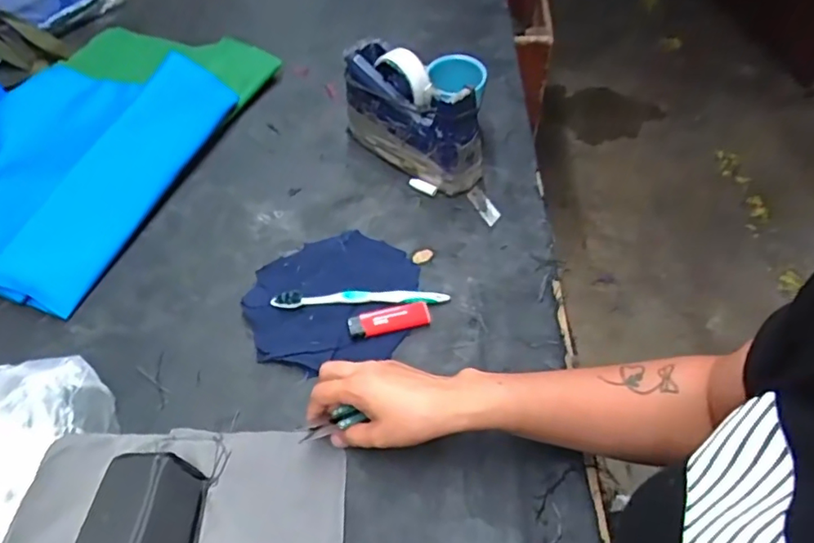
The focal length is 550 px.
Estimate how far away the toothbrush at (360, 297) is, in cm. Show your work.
Opposite edges: (269, 301), (446, 294)
Real span across the view: about 18.1 cm
Span in the image = sqrt((446 - 269)^2 + (301 - 294)^2) = 177 px
Depth = focal length * real span / span in the image = 550 * 18.1 / 177 = 56.2 cm
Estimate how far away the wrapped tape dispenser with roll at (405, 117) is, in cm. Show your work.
Opposite edges: (345, 71), (482, 155)
Real span across the view: about 19.6 cm
Span in the image = sqrt((482 - 345)^2 + (155 - 71)^2) = 161 px
Depth = focal length * real span / span in the image = 550 * 19.6 / 161 = 67.0 cm
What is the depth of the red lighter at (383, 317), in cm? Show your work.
Opposite edges: (348, 328), (429, 311)
Real span across the view: about 8.2 cm
Span in the image = sqrt((429 - 348)^2 + (328 - 311)^2) = 83 px
Depth = focal length * real span / span in the image = 550 * 8.2 / 83 = 54.3 cm
